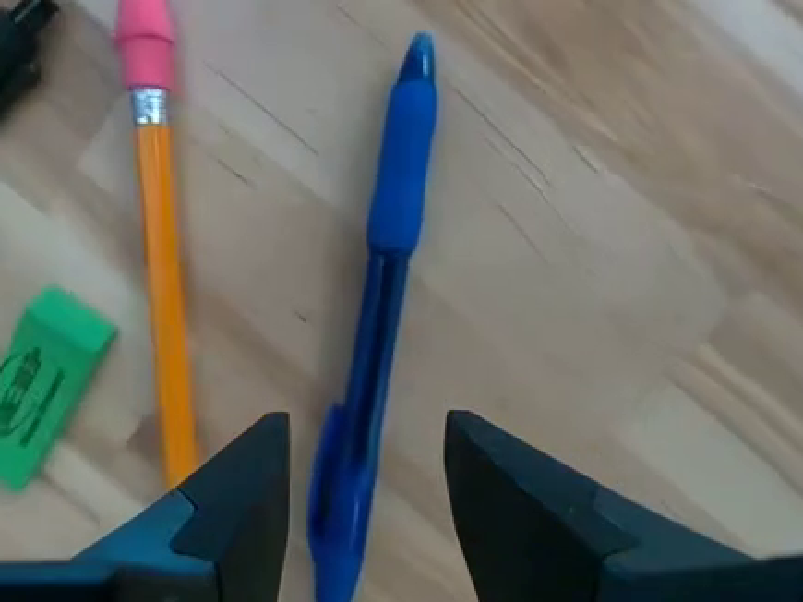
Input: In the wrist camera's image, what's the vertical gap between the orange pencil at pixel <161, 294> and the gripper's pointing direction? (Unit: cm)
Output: In the eye-in-hand camera, the up/down gap between the gripper's aim and the orange pencil at pixel <161, 294> is 1.6 centimeters up.
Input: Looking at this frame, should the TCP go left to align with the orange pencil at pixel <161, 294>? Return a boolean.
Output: true
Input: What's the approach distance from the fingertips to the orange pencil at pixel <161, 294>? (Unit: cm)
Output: Projected onto the approach axis, the distance from the fingertips to the orange pencil at pixel <161, 294> comes to 3.6 centimeters.
